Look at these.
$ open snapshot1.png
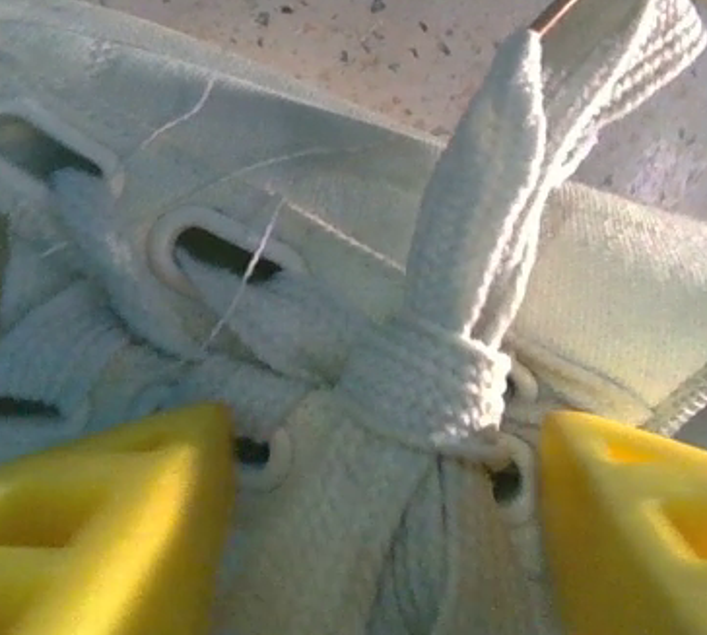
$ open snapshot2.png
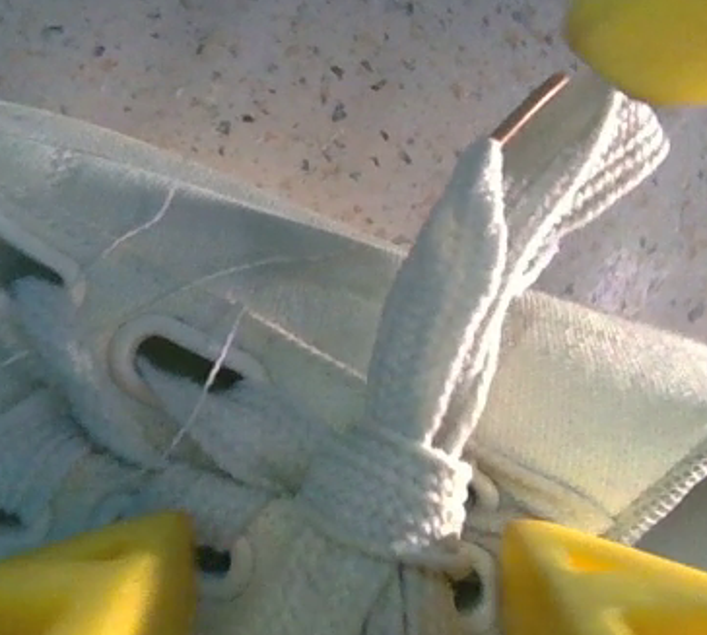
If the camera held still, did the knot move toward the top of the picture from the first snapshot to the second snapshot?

no

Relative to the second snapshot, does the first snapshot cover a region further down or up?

down

